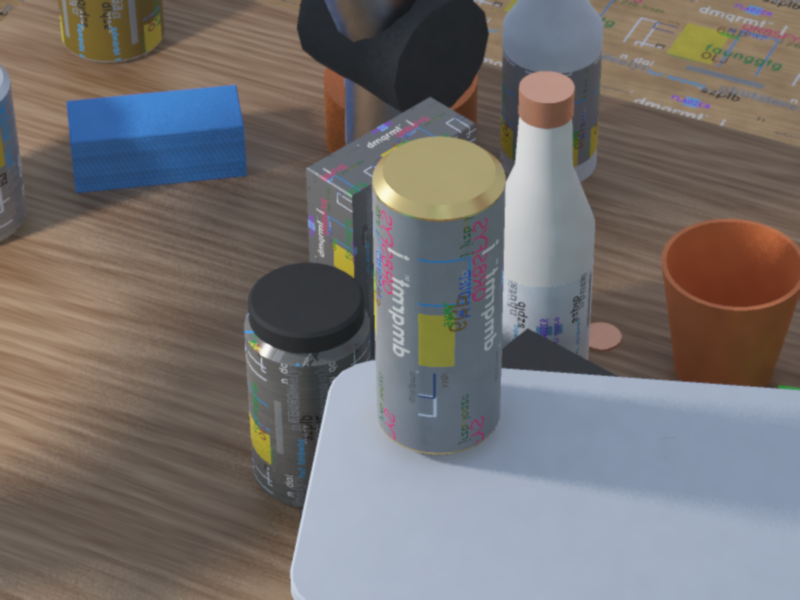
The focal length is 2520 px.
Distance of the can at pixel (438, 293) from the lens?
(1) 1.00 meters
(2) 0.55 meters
(1)
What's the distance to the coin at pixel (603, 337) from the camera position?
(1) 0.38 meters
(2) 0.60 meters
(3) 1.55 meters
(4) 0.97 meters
(3)
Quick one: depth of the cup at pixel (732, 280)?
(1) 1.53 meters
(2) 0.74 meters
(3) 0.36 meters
(1)
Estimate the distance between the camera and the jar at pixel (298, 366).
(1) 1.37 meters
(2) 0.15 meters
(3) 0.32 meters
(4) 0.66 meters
(1)
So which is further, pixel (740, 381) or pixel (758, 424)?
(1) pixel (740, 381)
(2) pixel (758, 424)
(1)
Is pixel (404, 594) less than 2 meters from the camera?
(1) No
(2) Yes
(2)
